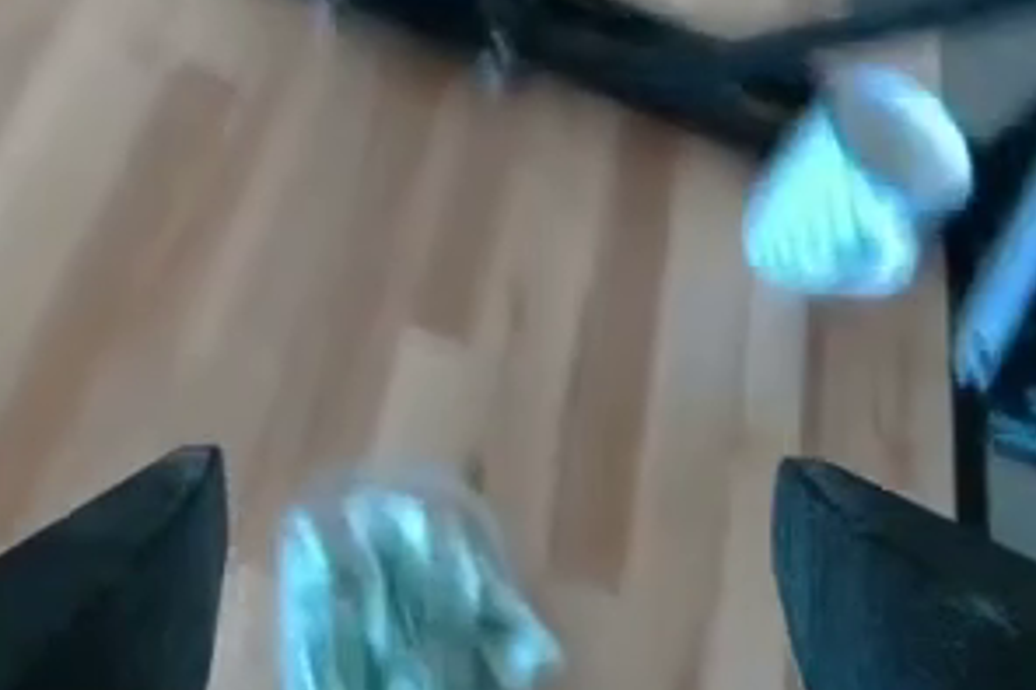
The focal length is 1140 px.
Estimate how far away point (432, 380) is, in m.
0.562
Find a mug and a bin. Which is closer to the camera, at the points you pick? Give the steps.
Mug: at (852, 197), depth ≈ 57.5 cm
Bin: at (400, 660), depth ≈ 44.6 cm
Compare the depths: 44.6 < 57.5
Closer to the camera: bin
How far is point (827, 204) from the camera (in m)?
0.590
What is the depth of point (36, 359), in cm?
51.2
